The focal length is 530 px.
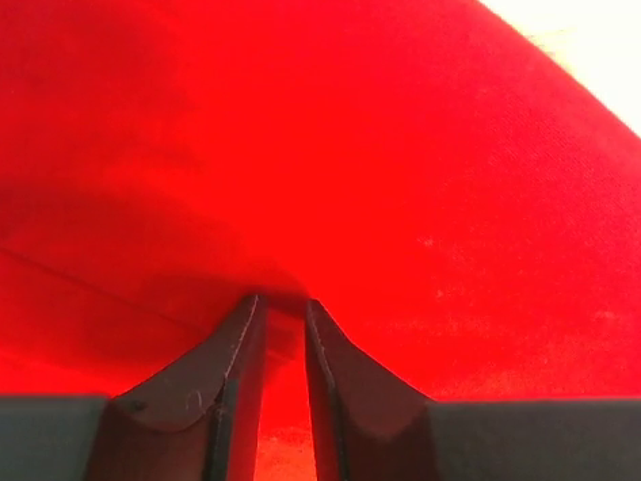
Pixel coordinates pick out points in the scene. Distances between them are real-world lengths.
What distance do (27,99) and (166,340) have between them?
2.74 inches

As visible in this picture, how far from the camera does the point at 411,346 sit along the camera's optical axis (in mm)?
159

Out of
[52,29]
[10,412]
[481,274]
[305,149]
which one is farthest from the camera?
[481,274]

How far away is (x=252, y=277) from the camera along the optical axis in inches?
5.56

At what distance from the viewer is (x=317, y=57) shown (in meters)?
0.122

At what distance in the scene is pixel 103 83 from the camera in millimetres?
117

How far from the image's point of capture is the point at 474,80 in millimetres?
130

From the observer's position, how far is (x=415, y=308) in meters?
0.154

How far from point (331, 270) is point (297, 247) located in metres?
0.012

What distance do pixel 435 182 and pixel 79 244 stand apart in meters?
0.092

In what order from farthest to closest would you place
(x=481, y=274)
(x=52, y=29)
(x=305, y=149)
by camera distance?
(x=481, y=274) → (x=305, y=149) → (x=52, y=29)

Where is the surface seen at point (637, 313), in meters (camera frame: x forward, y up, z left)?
(0.171, -0.023, -0.099)

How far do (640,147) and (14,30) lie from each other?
0.157 meters

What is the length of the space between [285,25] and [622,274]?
122 millimetres

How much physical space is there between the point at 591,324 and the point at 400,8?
0.371 ft

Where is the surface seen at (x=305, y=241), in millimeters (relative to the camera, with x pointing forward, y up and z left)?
(139, 0, 4)

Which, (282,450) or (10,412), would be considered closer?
(10,412)

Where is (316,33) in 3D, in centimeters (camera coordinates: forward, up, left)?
(11.9, 4.6, 0.1)

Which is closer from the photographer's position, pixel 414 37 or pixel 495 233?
pixel 414 37

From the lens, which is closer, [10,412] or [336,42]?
[10,412]

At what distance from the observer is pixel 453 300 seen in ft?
0.511

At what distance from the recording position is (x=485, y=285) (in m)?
0.156

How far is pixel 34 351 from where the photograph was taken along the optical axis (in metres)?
0.136
